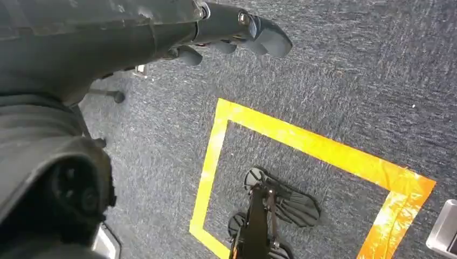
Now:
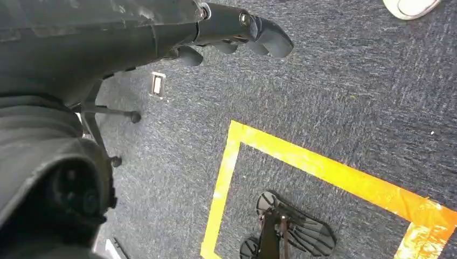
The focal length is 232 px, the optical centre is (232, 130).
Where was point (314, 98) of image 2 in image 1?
[302, 74]
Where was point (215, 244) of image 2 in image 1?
[203, 220]
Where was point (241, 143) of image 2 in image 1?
[229, 121]
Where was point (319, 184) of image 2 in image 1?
[305, 159]
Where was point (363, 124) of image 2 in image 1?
[349, 99]
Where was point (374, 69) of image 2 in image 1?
[361, 44]
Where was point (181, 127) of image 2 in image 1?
[168, 106]
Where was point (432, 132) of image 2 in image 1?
[413, 105]
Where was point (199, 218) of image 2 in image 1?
[187, 197]
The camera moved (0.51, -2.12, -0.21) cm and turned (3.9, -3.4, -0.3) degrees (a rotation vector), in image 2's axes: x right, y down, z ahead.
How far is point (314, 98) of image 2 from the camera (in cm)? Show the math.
In image 1: (302, 74)
Lens distortion: small
Corrected for the turn = (302, 74) rotated by (-3.9, 3.4, 0.3) degrees = (316, 90)
Parallax in y = 90 - 98 = -8 px, too small to triangulate
Estimated depth ≈ 59.8 cm
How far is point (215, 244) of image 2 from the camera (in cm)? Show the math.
In image 1: (203, 220)
Lens distortion: small
Corrected for the turn = (203, 220) rotated by (-3.9, 3.4, 0.3) degrees = (216, 238)
Parallax in y = 238 - 244 = -6 px, too small to triangulate
Estimated depth ≈ 88.0 cm
